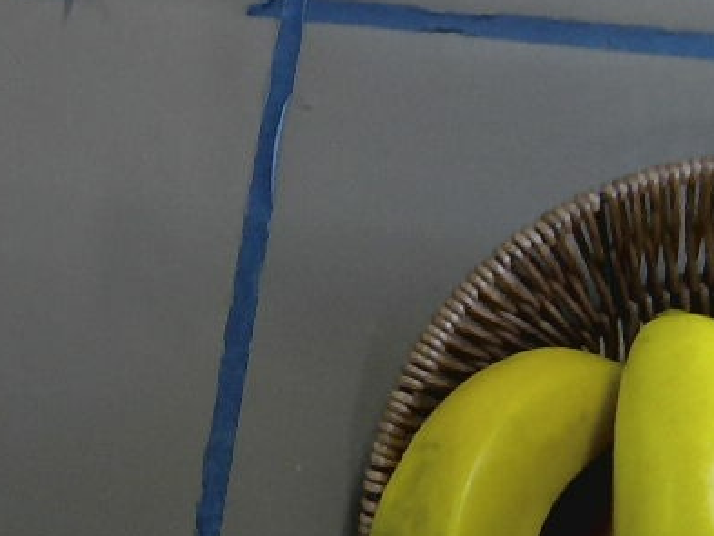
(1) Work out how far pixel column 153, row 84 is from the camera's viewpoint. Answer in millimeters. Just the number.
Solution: 312
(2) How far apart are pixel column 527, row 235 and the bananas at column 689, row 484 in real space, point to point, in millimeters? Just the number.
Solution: 82
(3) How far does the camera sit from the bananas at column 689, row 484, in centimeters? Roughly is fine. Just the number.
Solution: 20
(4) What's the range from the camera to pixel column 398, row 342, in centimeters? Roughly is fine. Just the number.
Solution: 30
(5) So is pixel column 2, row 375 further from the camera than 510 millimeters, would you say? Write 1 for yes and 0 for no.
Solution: 0
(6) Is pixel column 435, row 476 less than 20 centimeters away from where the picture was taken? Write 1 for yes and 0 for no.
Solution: 0
